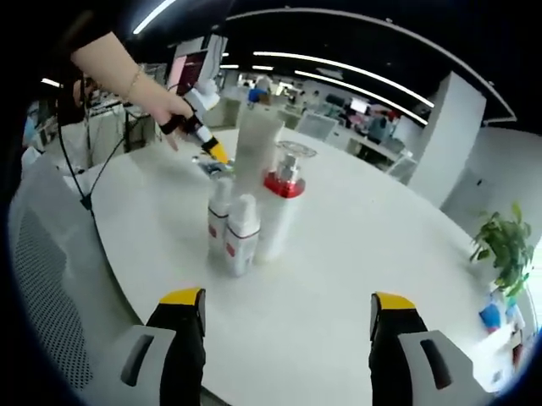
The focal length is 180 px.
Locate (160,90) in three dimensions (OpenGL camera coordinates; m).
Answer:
(-0.228, 0.227, -0.220)

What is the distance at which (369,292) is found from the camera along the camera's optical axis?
25.0cm

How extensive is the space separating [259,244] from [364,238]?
256 mm

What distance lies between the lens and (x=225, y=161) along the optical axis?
357 millimetres

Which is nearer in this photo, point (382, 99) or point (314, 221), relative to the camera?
point (314, 221)

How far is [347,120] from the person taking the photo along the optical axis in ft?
12.461

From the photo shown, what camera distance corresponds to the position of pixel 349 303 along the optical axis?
227 millimetres

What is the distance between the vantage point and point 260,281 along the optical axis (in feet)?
0.747

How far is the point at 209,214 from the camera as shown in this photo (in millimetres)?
196

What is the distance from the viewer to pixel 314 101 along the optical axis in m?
4.666

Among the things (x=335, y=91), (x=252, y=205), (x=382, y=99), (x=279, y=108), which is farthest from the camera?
(x=335, y=91)

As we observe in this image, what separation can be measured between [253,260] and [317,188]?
31.5 cm

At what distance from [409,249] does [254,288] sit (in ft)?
1.329

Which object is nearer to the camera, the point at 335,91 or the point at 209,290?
the point at 209,290

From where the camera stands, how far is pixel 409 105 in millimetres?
3497

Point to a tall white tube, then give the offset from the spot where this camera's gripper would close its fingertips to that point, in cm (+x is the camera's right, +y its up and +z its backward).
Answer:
(257, 139), offset (-3.8, 13.3, -5.4)

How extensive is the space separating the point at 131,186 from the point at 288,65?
589.4 cm

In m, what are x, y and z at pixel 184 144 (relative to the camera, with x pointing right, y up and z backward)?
(-0.346, 0.238, -0.537)
